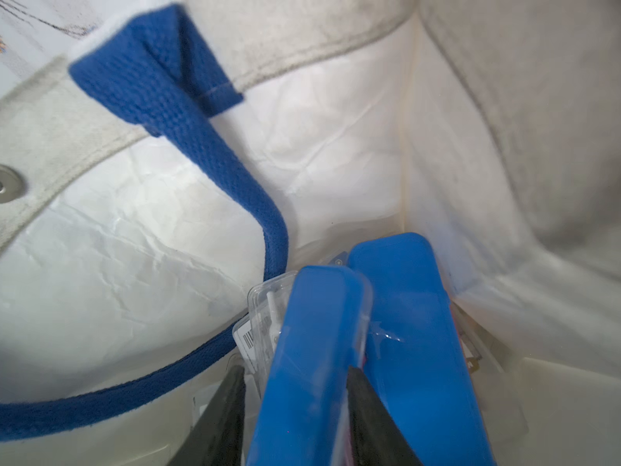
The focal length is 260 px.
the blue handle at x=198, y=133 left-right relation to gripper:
left
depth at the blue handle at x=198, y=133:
9cm
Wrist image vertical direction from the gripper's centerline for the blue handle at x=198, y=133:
up
